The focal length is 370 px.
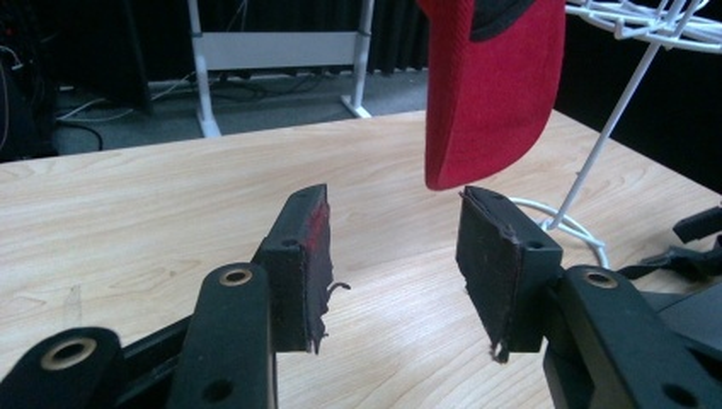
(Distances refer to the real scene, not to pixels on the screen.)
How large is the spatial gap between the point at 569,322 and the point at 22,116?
5.087 ft

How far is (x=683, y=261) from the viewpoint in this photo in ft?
1.142

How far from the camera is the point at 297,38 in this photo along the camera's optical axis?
160.8 centimetres

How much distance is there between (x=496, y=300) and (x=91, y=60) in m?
1.838

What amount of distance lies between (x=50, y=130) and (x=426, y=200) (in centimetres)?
156.5

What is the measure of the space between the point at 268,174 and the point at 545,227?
282mm

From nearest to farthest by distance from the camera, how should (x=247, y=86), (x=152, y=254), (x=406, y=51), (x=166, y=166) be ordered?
(x=152, y=254)
(x=166, y=166)
(x=247, y=86)
(x=406, y=51)

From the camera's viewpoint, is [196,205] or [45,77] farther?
[45,77]

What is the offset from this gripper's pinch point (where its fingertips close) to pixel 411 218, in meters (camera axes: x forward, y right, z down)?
(0.258, 0.041, 0.006)

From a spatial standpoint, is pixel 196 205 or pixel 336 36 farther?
pixel 336 36

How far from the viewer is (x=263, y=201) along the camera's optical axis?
0.362 m

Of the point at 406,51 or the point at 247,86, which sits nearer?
the point at 247,86

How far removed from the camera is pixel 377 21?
2264 mm

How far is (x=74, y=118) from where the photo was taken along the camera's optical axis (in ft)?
5.124

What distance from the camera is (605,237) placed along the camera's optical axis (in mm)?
387

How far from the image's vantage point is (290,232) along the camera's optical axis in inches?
3.11

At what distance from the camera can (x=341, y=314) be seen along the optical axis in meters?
0.272

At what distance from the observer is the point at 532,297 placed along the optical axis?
2.95 inches

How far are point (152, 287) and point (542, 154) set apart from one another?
0.501 metres

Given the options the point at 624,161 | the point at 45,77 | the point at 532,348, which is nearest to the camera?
the point at 532,348

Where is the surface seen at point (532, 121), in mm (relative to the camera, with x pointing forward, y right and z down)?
(210, 97, -47)

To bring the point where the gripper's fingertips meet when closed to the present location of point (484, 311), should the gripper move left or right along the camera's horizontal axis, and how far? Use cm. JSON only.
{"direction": "right", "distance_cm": 2.0}

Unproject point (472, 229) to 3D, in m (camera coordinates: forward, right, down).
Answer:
(0.095, 0.029, 0.006)

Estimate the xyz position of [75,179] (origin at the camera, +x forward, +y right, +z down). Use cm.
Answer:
(35.1, -27.3, -2.4)

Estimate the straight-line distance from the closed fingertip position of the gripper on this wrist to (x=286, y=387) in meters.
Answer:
0.163

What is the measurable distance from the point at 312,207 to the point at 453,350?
212mm

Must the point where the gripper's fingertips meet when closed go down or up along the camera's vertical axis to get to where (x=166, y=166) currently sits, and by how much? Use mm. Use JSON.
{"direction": "up", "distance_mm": 48}
